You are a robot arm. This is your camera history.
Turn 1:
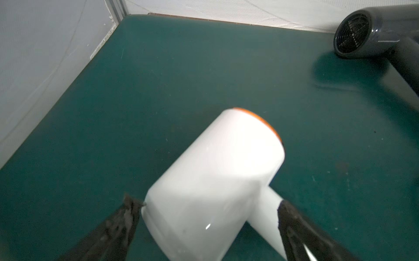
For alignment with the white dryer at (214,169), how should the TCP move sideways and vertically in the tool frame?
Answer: 0.6 centimetres to the right and 1.7 centimetres up in the tool frame.
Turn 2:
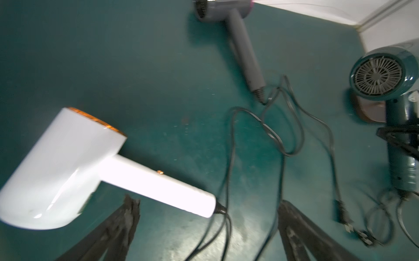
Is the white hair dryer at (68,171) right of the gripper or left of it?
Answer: Left, as far as I can tell.
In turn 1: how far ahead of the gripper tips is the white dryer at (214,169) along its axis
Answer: Approx. 1.5 centimetres.
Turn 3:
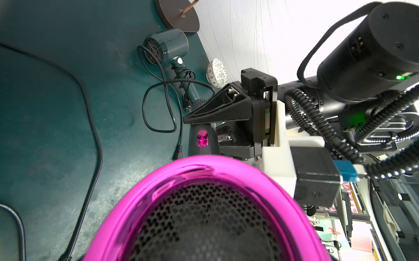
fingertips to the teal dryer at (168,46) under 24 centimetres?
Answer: nope
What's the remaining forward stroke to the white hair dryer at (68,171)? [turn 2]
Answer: 5.1 centimetres more.
